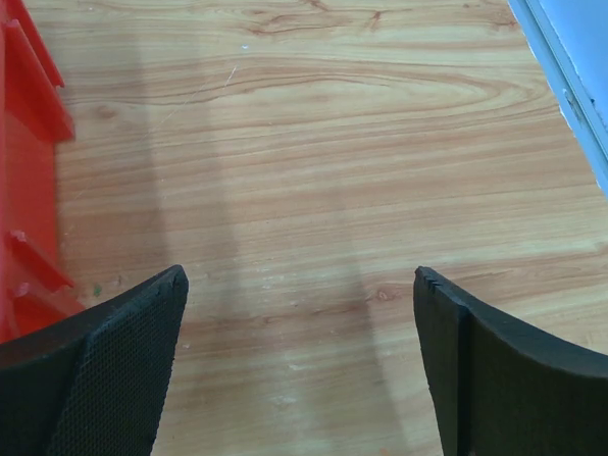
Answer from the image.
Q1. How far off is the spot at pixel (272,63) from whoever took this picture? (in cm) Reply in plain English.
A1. Looking through the camera, the spot at pixel (272,63) is about 24 cm away.

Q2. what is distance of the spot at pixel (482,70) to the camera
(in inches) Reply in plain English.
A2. The estimated depth of the spot at pixel (482,70) from the camera is 10 in.

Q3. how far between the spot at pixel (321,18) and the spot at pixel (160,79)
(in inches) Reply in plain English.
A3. The direct distance between the spot at pixel (321,18) and the spot at pixel (160,79) works out to 4 in.

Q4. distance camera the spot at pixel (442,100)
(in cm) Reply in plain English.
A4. The camera sees the spot at pixel (442,100) at a depth of 25 cm.

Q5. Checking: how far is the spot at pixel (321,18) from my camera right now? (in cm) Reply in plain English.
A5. The camera sees the spot at pixel (321,18) at a depth of 26 cm.

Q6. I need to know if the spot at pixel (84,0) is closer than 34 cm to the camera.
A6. Yes.

